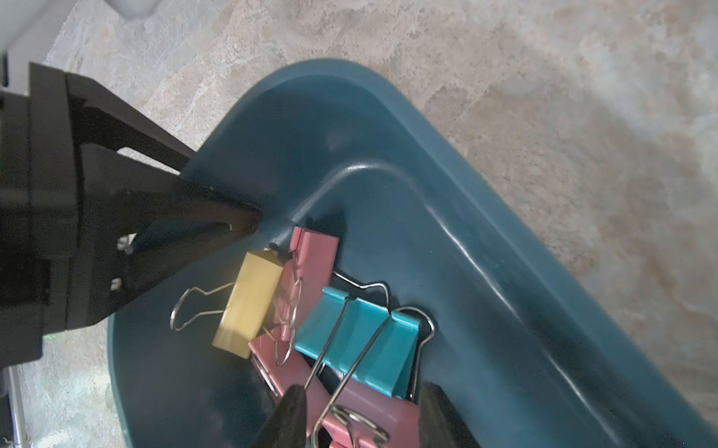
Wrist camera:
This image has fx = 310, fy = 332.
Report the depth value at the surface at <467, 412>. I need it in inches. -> approximately 5.2 in
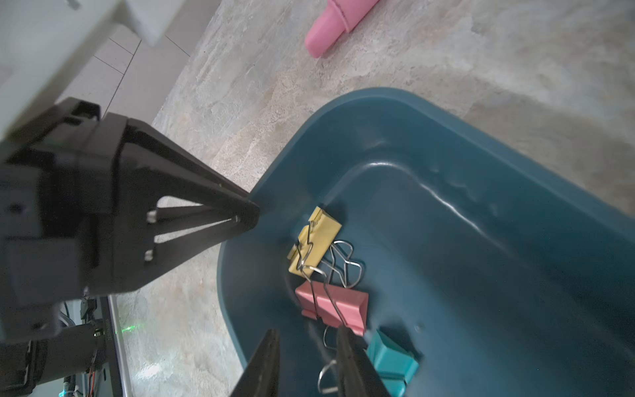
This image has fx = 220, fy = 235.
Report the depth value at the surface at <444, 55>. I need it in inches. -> approximately 6.6 in
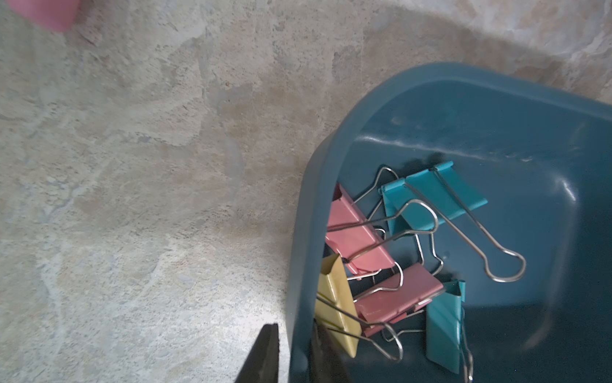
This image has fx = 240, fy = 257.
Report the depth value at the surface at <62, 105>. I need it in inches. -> approximately 4.1 in
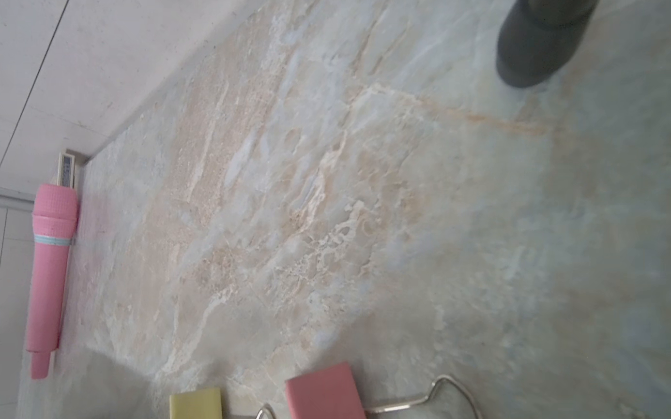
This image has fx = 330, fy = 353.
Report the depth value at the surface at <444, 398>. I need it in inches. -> approximately 3.9 in
